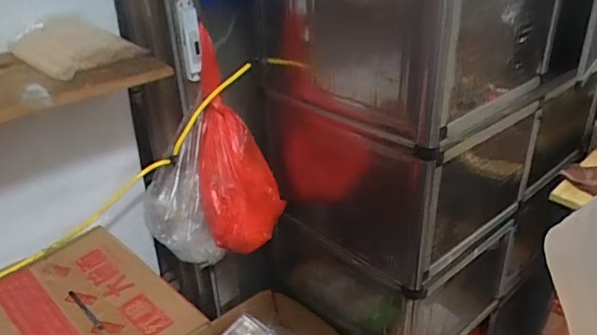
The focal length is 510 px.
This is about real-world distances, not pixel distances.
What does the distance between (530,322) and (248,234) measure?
0.99 m

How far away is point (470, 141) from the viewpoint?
0.88m

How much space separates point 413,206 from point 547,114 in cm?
35.6

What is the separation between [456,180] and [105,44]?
2.025 feet

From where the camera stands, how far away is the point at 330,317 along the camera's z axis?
122.3 centimetres

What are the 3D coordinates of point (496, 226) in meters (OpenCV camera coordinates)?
(0.417, 0.125, 1.076)

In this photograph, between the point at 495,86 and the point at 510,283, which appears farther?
the point at 510,283

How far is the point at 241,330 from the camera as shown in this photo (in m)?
1.17

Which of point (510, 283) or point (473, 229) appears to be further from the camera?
point (510, 283)

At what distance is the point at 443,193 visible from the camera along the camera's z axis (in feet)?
2.88

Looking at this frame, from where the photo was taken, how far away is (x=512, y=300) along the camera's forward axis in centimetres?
137.5

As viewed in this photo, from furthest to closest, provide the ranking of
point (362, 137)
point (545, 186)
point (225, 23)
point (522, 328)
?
point (522, 328), point (545, 186), point (225, 23), point (362, 137)

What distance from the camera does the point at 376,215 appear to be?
1.28 meters

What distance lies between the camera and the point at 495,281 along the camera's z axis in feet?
4.04

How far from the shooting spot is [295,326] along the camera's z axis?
1203 millimetres

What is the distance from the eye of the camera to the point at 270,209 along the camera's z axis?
101.0cm

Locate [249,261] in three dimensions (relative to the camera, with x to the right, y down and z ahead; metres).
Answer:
(-0.110, 0.210, 1.142)

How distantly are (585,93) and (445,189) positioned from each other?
2.049 feet

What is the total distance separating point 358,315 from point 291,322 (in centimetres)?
16.4

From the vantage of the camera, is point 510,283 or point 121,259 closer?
point 121,259

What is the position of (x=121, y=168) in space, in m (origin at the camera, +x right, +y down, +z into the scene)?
(-0.355, 0.002, 1.024)

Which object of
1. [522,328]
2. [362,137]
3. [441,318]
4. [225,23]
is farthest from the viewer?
[522,328]

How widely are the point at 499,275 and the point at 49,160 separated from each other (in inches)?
40.91
